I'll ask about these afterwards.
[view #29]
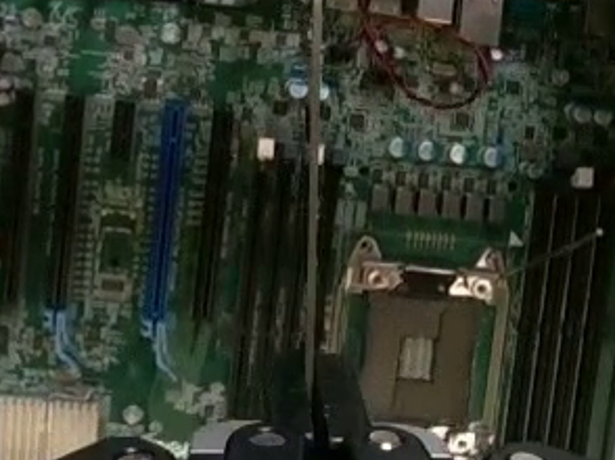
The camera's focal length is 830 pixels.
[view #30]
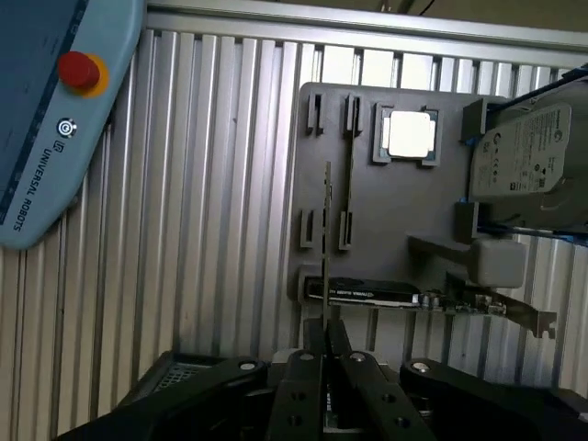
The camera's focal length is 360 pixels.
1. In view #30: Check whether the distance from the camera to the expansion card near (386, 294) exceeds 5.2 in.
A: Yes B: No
A
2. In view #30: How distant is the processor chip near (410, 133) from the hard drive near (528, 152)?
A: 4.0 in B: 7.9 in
A
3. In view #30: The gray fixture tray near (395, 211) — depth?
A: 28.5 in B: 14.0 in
B
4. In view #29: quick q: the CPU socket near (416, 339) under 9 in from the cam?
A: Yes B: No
B
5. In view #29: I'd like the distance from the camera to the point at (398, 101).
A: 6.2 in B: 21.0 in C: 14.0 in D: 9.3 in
C
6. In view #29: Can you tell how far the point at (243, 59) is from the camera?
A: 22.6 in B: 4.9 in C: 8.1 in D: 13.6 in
D
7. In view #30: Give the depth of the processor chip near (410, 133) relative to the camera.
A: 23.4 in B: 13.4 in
B
